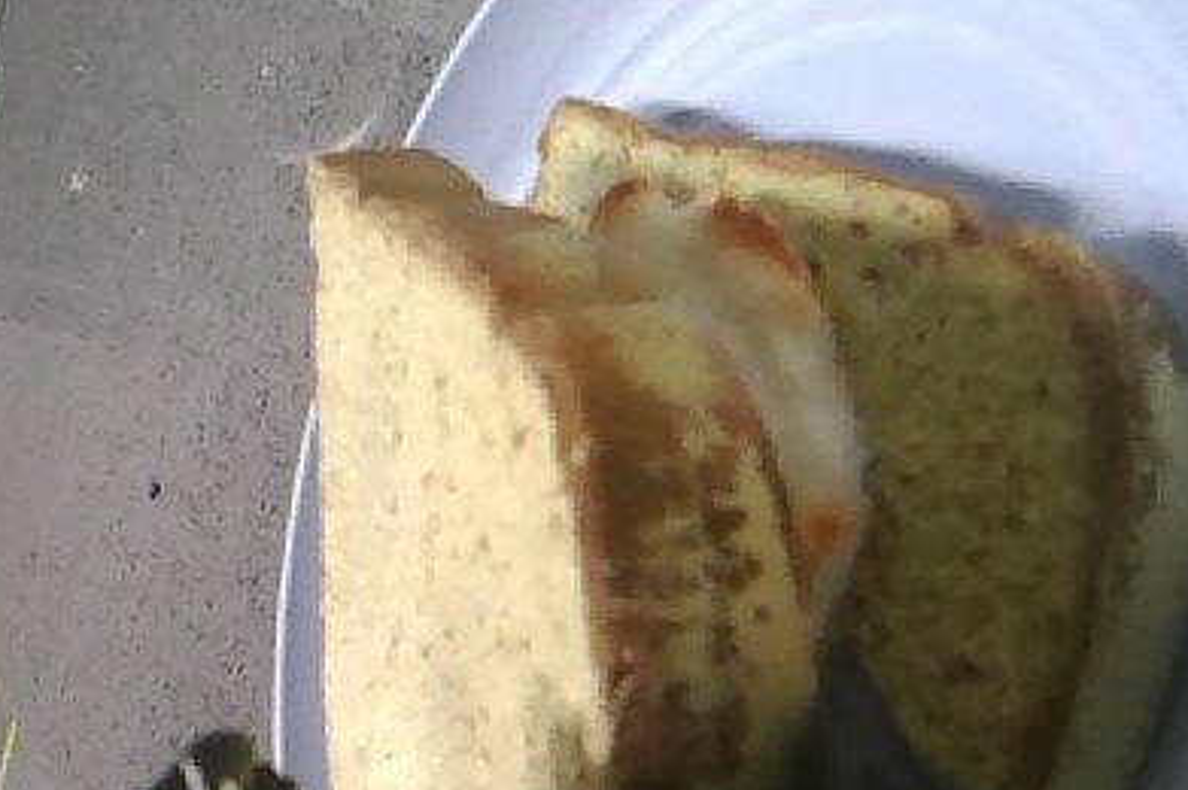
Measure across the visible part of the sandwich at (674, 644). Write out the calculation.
Actual span ≈ 9.5 cm
Endpoints: (325, 656), (1173, 629)
Span in the image = √((1173 − 325)² + (656 − 629)²) = 848 px
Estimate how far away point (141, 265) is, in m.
0.502
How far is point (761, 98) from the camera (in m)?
0.237
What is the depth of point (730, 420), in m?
0.109
